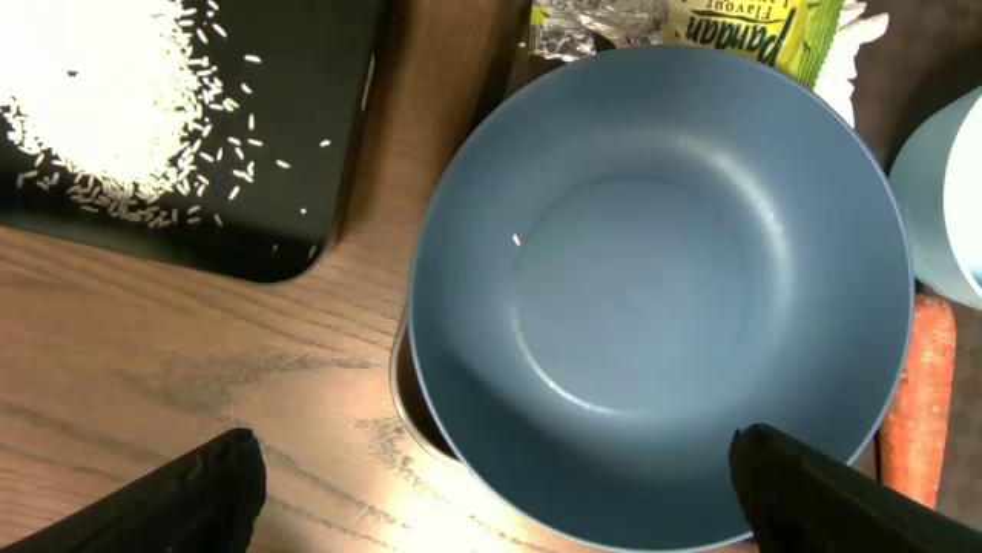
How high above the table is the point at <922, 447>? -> about 2 cm
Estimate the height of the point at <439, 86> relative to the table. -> about 0 cm
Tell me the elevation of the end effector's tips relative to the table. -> about 15 cm
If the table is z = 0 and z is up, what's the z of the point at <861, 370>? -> about 4 cm
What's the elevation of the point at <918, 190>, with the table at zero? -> about 3 cm
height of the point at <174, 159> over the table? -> about 0 cm
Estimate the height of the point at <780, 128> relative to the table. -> about 3 cm
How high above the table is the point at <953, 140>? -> about 4 cm
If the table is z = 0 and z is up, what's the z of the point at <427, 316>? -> about 4 cm
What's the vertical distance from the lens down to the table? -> about 24 cm
